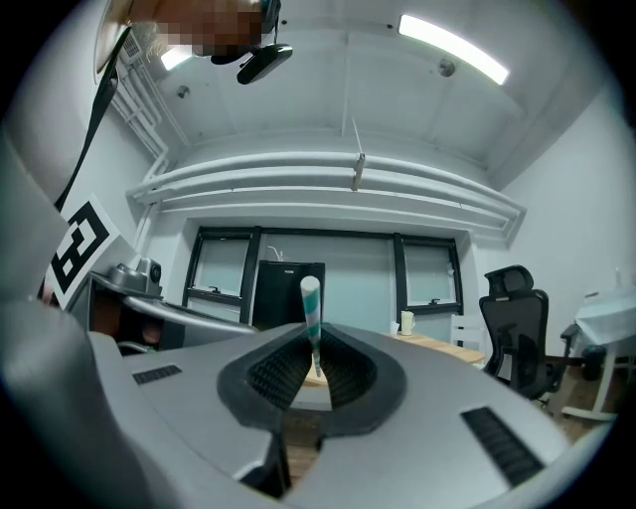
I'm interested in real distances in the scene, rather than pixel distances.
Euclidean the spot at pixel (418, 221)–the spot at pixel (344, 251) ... 0.9 m
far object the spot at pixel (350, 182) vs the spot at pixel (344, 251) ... The spot at pixel (344, 251)
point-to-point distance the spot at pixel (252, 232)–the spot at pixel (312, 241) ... 0.7 m
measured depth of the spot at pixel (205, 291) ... 1.5 m
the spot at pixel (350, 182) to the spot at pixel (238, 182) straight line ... 1.0 m
